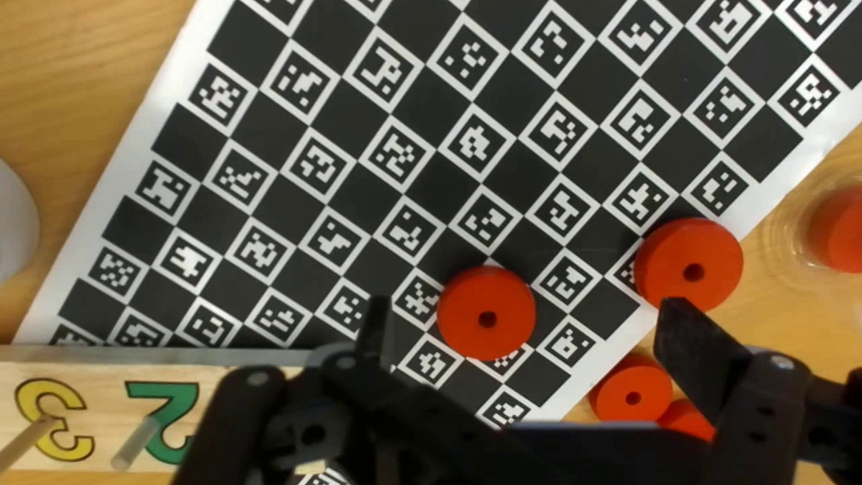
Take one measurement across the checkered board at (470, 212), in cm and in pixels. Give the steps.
True span ~ 24.9 cm
Endpoints: (83, 212), (767, 212)
Span in pixels = 767 - 83 = 684 px
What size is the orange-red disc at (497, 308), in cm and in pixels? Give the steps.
True span ~ 3.6 cm
Endpoints: (439, 328), (533, 297)
Span in pixels = sqrt((533 - 439)**2 + (328 - 297)**2) = 99 px
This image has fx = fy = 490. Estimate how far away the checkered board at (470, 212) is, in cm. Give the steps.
Depth = focal length * true span / span in pixels = 490 * 24.9 / 684 = 17.8 cm
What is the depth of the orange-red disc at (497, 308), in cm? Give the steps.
Depth = focal length * true span / span in pixels = 490 * 3.6 / 99 = 17.8 cm
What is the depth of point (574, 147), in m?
0.173
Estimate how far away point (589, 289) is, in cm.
19.0
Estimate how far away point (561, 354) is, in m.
0.200
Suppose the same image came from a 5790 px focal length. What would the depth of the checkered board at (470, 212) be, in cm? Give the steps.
Depth = focal length * true span / span in pixels = 5790 * 24.9 / 684 = 210.8 cm
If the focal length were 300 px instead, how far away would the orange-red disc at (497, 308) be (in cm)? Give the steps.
Depth = focal length * true span / span in pixels = 300 * 3.6 / 99 = 10.9 cm
